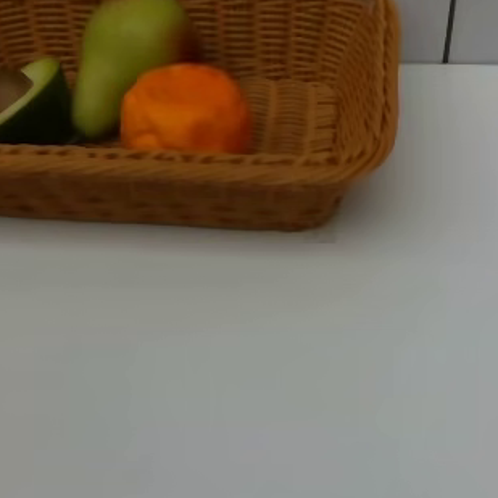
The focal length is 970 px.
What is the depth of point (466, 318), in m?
0.512
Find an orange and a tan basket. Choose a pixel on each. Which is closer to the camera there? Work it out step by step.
Orange: pixel (187, 107), depth ≈ 53.2 cm
Tan basket: pixel (310, 45), depth ≈ 63.0 cm
Depths: 53.2 < 63.0
Answer: orange
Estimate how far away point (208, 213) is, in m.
0.549
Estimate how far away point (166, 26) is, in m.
0.576
